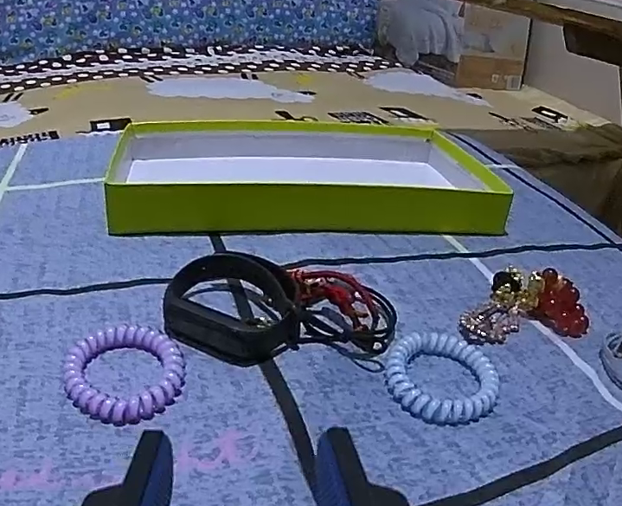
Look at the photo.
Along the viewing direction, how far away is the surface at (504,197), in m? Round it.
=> About 0.36 metres from the camera.
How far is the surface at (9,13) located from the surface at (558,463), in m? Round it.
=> Approximately 1.52 metres.
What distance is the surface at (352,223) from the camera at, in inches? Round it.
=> It's about 14 inches away.
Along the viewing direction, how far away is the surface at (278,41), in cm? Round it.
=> About 155 centimetres.
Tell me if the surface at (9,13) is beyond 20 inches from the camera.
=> yep
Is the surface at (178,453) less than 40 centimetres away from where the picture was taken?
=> yep
